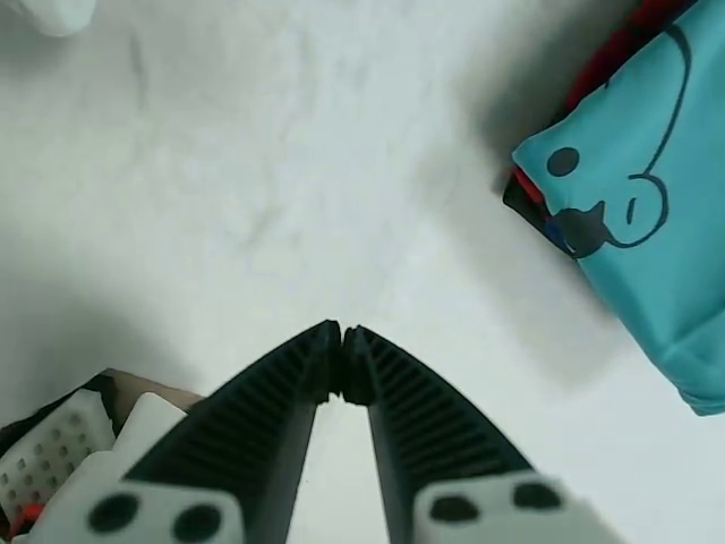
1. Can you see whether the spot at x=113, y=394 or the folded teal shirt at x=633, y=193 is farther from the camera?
The spot at x=113, y=394 is the more distant one.
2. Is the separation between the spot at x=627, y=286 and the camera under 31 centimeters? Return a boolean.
true
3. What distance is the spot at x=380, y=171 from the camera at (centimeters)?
That's 22.9 centimeters.
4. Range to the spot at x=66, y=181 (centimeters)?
Roughly 21.5 centimeters from the viewpoint.
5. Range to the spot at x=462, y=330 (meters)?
Approximately 0.256 meters.
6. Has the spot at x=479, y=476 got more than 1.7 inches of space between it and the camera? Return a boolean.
true
